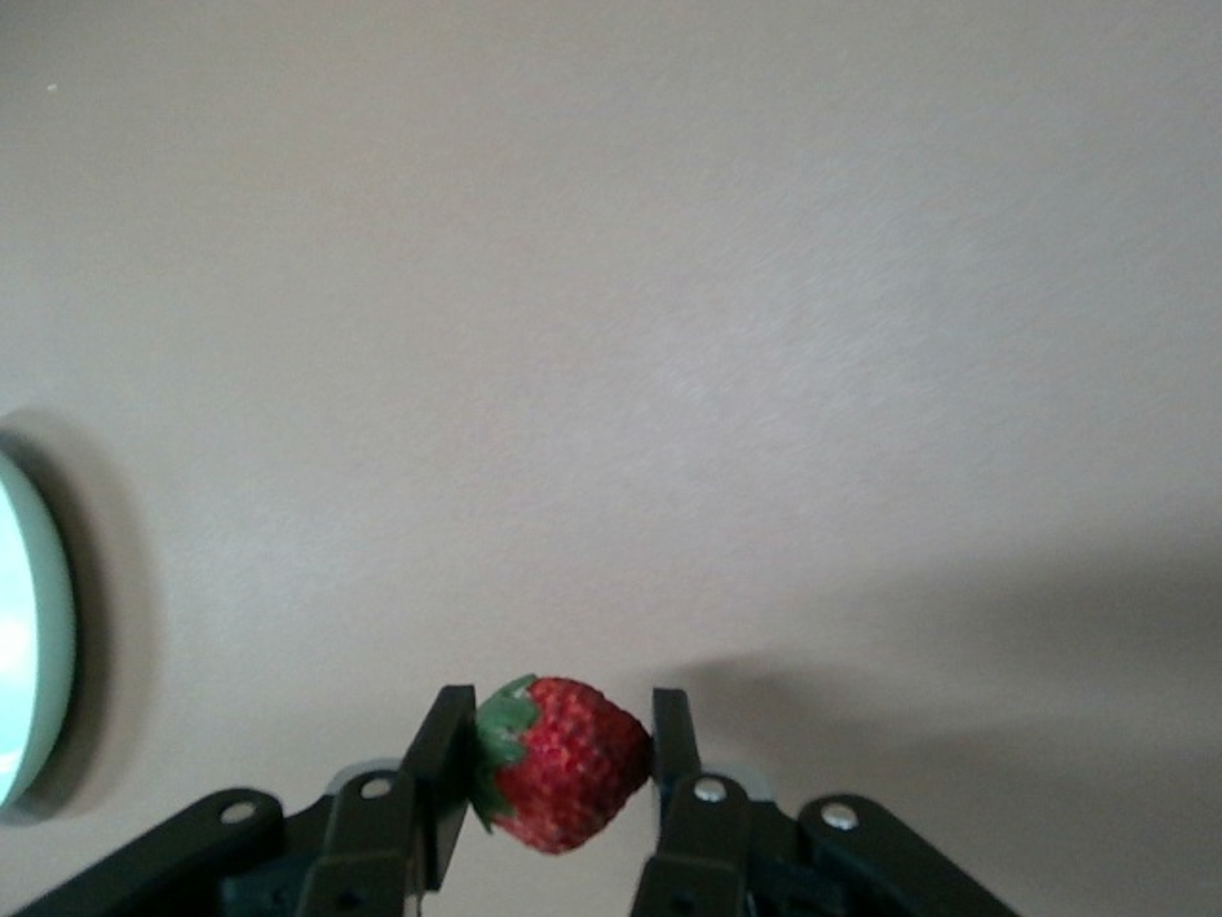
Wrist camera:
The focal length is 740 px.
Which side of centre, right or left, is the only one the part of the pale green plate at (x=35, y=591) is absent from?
Right
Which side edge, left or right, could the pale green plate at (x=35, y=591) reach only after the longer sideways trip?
Right
